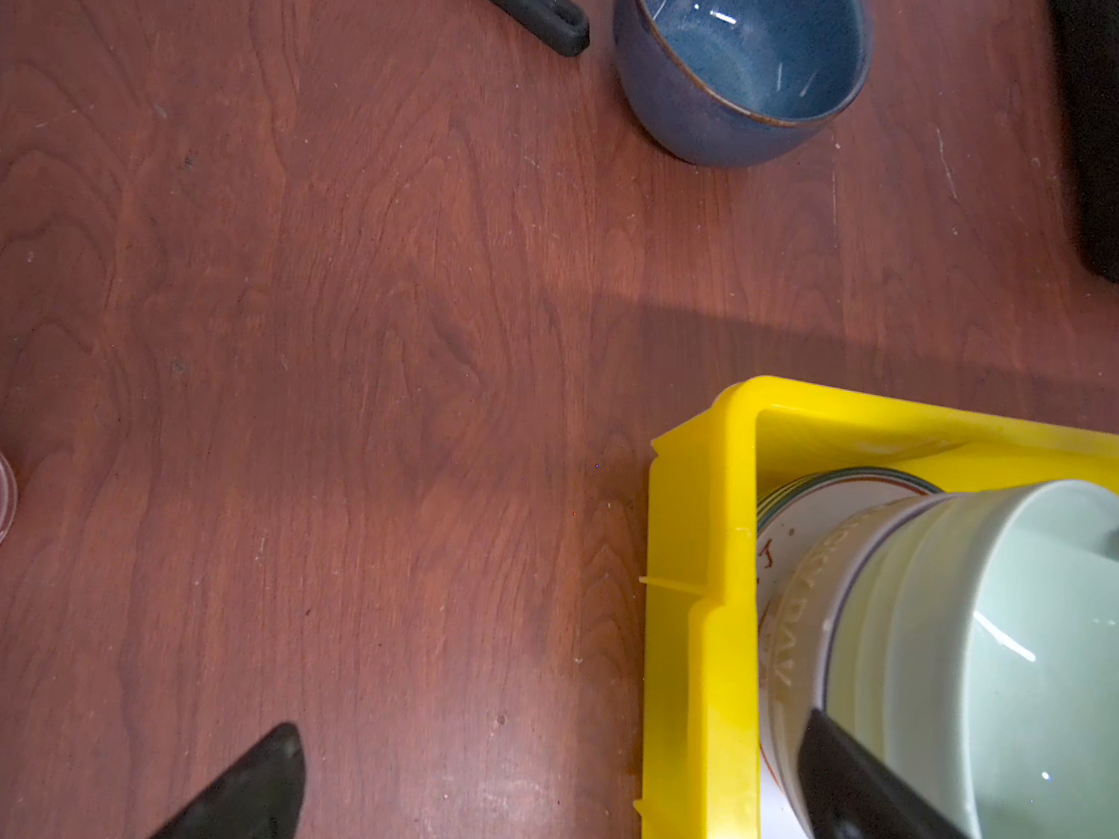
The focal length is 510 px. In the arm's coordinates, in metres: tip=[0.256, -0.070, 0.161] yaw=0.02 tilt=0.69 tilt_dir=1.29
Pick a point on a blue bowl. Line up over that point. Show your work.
Blue bowl: at (740, 64)
Going straight down, the gripper lands at: (473, 632)
Gap right in the image ~ 0.158 m
Gap up in the image ~ 0.321 m
Image right, in the arm's axes = (cos(yaw), sin(yaw)) = (cos(0.02), sin(0.02)) = (1.000, 0.020)
Image up, in the arm's axes = (-sin(yaw), cos(yaw)) = (-0.020, 1.000)
Move = gap right * image right + gap up * image up = 0.158 * (1.000, 0.020) + 0.321 * (-0.020, 1.000) = (0.152, 0.324) m
Goal = tip + move = (0.256, -0.070) + (0.152, 0.324) = (0.408, 0.254) m
Distance to move = sqrt(0.152**2 + 0.324**2) = 0.358 m
Already lined up (within 0.02 m)? 0.358 >= 0.02, so no
